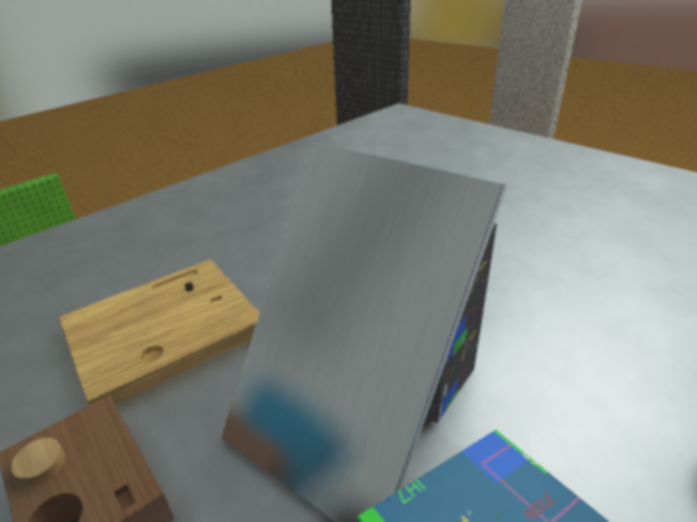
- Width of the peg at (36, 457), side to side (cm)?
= 3.1
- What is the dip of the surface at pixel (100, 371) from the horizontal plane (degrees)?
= 0
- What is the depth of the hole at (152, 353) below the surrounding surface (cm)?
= 0.7
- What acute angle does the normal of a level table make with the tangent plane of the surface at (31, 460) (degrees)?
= 90
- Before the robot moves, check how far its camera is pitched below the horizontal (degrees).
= 34
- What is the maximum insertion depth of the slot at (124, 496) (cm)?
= 0.6
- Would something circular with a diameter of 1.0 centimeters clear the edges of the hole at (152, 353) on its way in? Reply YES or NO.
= YES
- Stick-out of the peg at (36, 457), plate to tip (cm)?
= 0.9
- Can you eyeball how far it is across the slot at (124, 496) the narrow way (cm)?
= 0.9
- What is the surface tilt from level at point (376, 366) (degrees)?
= 54
